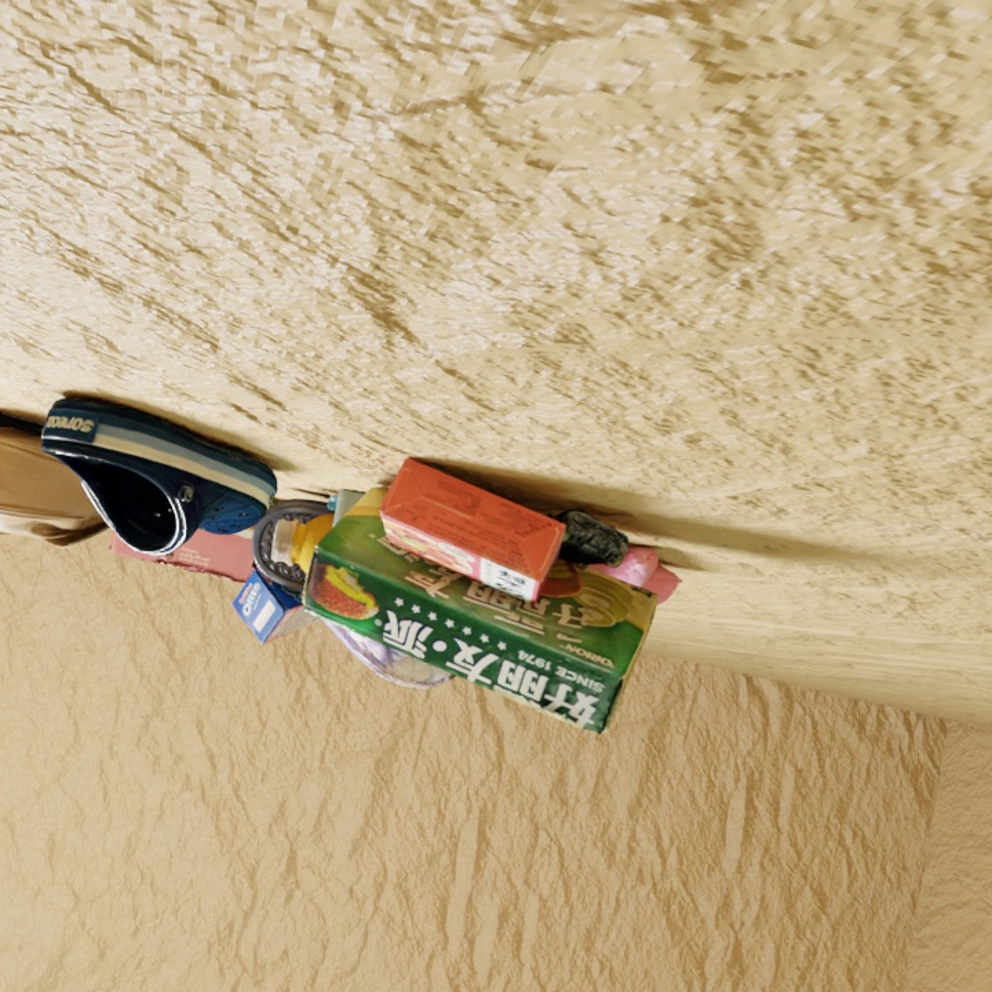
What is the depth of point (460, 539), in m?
0.84
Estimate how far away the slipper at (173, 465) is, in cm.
95.3
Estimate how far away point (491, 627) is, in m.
0.90
